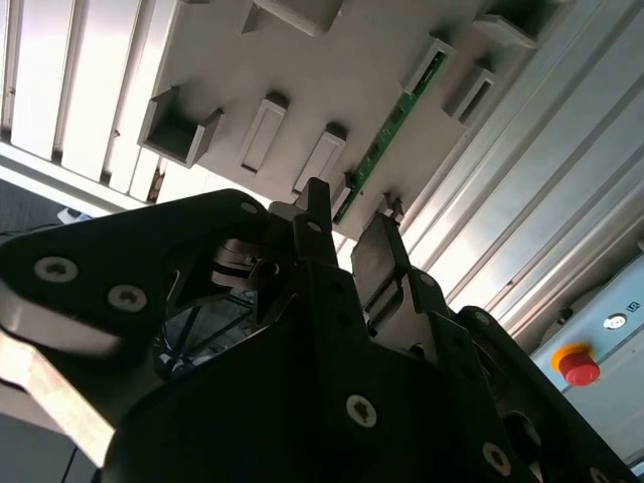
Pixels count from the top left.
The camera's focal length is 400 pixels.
How far from the camera would you say the fixture plate at [332, 71] is? I need it in millimetres. Answer in a sentence. I'd say 268mm.
How far from the camera would you say the red stop button at [580, 364] is? I need it in millimetres. Answer in a sentence. I'd say 330mm.
How far from the camera would you say the spot at pixel [621, 258] is? I need it in millimetres. Answer in a sentence. I'd say 341mm.
How far from the camera would you say the spot at pixel [544, 257] is? I need it in millimetres. Answer in a sentence. I'd say 345mm.
How far from the camera would you say the spot at pixel [435, 159] is? I need it in millimetres. Answer in a sentence. I'd say 298mm.
How far from the camera would you say the spot at pixel [555, 409] is? I need it in millimetres. Answer in a sentence. I'd say 96mm.
